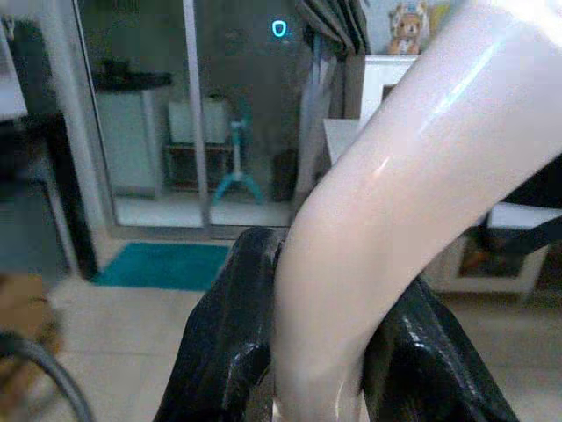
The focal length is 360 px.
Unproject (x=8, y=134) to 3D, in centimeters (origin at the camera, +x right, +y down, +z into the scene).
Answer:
(-74.6, -20.8, 96.9)

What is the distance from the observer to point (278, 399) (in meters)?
0.07

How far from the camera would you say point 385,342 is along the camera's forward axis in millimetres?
62

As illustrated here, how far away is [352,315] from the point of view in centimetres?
6.1

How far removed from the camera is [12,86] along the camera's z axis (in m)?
0.98

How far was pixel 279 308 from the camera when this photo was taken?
0.214ft

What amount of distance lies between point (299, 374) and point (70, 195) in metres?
1.39

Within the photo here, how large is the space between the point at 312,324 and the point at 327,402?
0.02m

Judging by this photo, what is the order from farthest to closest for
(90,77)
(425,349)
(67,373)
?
1. (90,77)
2. (67,373)
3. (425,349)

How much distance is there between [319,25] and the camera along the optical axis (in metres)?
1.18

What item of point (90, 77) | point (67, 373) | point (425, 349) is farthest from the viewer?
point (90, 77)

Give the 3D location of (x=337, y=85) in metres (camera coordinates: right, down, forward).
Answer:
(0.201, -0.448, 1.284)

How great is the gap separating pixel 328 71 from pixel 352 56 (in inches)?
4.23

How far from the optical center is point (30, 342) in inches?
30.17

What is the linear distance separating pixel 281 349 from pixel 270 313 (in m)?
0.01

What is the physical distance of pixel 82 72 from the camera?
1.32 meters

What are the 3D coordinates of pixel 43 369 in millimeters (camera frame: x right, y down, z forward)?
(-548, 365, 820)

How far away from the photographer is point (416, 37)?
113.8 centimetres

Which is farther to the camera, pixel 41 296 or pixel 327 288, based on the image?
pixel 41 296

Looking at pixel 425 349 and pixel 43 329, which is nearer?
pixel 425 349

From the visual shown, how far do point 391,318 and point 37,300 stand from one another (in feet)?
3.71

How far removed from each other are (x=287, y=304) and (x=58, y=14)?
4.871 feet

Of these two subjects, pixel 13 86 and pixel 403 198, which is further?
pixel 13 86
